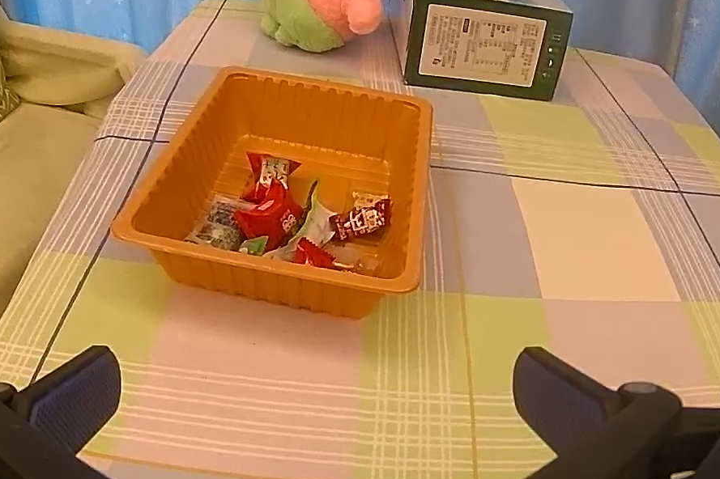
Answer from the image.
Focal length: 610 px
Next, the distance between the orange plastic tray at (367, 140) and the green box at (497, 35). 249 mm
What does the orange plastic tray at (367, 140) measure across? 216 mm
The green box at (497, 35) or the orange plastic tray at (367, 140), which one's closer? the orange plastic tray
